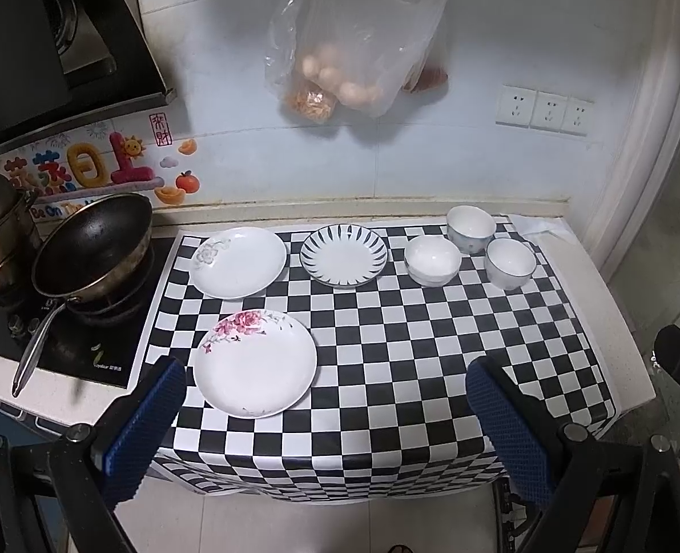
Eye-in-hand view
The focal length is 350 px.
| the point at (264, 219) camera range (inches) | 31 |
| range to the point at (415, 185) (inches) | 29 |
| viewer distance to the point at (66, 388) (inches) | 19 |
